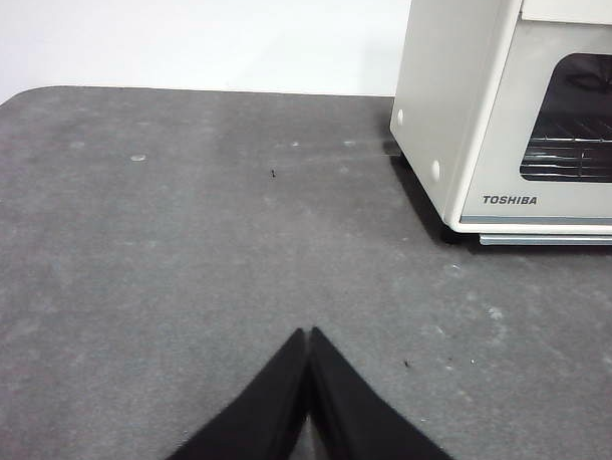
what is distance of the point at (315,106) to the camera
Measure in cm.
It's 66.0 cm away.
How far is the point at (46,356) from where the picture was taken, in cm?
It's about 26.3 cm away.
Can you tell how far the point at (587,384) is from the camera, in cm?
Approximately 26.7 cm.
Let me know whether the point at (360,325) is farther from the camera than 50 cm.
No.
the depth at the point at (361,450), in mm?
About 68 mm.
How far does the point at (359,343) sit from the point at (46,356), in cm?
18.3 cm
